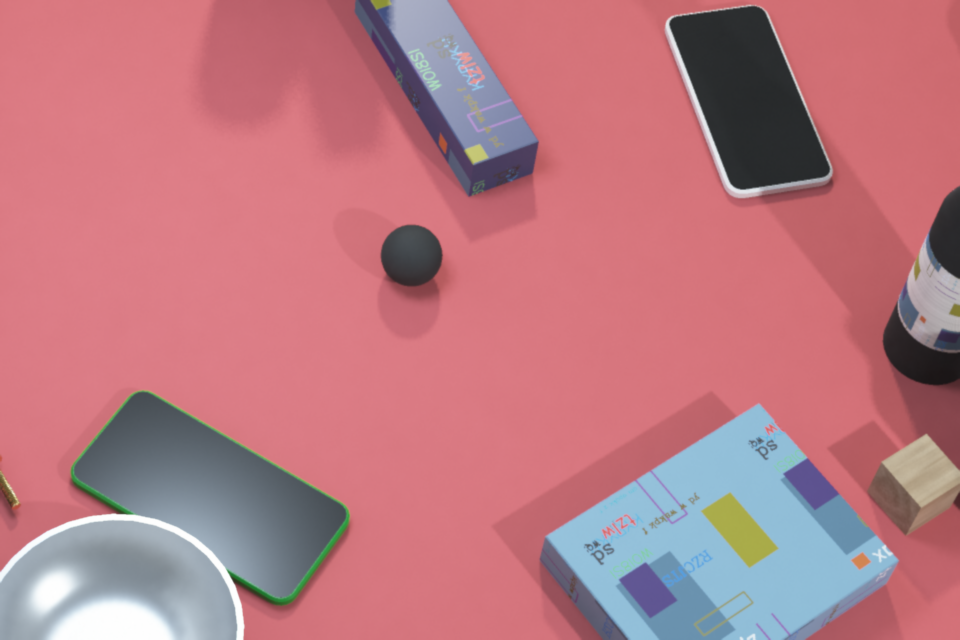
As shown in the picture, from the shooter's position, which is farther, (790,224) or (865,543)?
(790,224)

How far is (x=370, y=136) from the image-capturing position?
1.48m

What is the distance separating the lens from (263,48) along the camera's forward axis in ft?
4.98

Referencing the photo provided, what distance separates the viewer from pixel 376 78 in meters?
1.51

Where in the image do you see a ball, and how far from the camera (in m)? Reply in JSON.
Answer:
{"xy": [411, 255], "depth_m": 1.390}

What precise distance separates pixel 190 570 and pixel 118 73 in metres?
0.39

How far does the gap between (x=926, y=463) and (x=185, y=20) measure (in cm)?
58.9

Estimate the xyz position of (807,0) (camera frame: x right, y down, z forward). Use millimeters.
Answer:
(236, -231, 1589)

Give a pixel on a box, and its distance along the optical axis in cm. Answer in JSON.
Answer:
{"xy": [720, 545], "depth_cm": 130.2}

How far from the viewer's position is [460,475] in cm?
134.8

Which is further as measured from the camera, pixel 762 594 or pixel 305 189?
pixel 305 189

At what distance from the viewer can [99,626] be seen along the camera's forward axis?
4.159 ft

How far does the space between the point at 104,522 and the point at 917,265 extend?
0.52 m

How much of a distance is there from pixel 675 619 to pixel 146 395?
35.0cm

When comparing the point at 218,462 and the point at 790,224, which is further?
the point at 790,224

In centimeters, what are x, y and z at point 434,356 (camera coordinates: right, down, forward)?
(-2.9, 2.3, 139.4)

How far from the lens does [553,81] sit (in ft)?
5.00

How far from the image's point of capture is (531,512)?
133.9 centimetres

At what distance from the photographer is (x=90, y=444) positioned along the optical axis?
4.355 ft
